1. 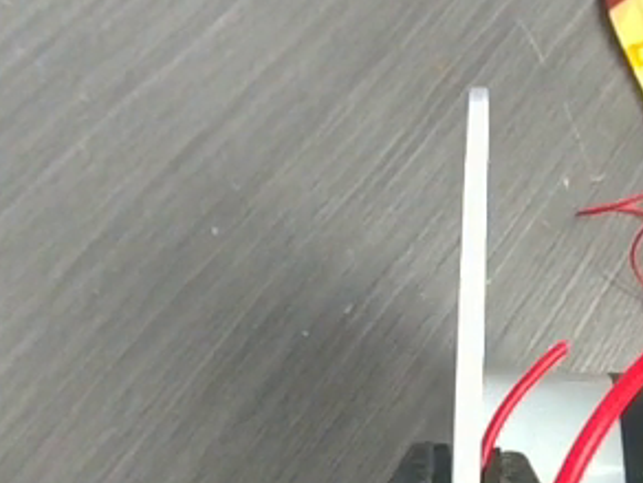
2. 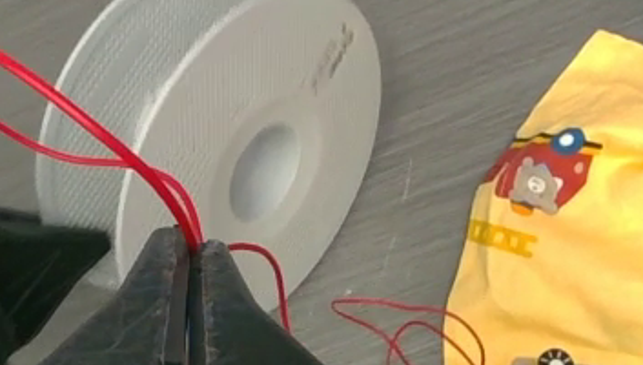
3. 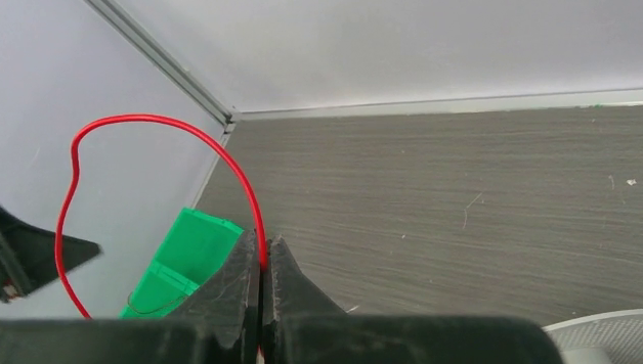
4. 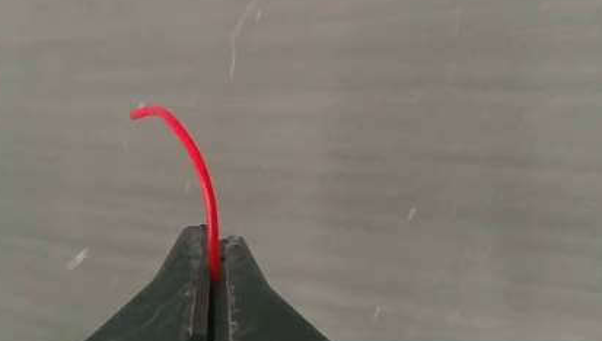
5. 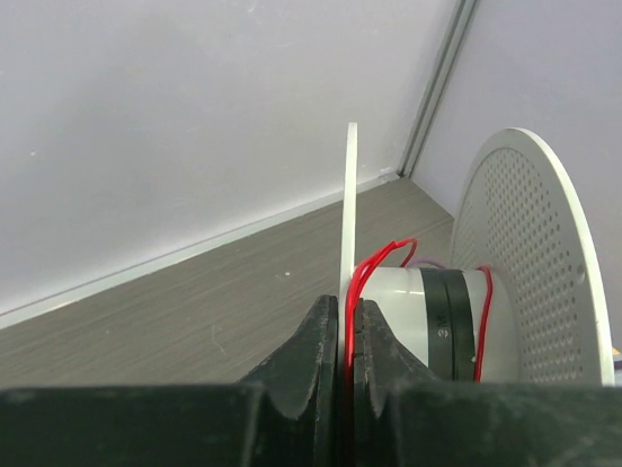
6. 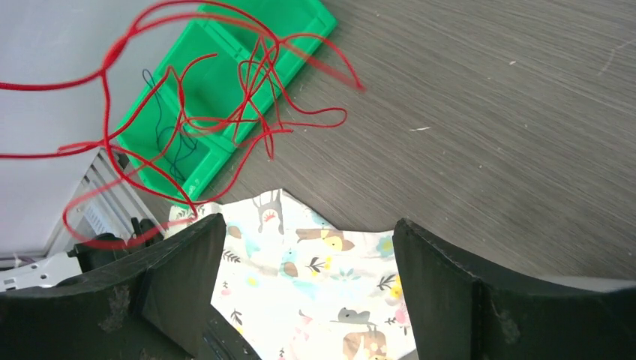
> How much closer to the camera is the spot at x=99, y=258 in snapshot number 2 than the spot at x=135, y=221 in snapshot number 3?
19 inches
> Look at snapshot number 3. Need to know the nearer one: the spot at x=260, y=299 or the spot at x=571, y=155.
The spot at x=260, y=299
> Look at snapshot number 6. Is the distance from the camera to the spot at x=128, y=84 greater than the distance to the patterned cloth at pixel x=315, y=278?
Yes
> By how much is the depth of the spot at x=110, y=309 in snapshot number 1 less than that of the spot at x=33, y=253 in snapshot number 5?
11 inches
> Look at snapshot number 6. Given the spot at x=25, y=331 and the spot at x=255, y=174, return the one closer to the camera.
The spot at x=25, y=331
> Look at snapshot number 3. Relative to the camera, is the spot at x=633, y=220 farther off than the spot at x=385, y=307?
No
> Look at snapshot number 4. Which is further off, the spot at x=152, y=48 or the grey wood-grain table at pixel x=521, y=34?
The spot at x=152, y=48
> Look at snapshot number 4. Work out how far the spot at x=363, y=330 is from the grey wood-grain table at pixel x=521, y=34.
7 inches
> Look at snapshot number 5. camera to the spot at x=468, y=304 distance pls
7 inches
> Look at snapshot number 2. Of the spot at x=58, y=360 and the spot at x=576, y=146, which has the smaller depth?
The spot at x=58, y=360
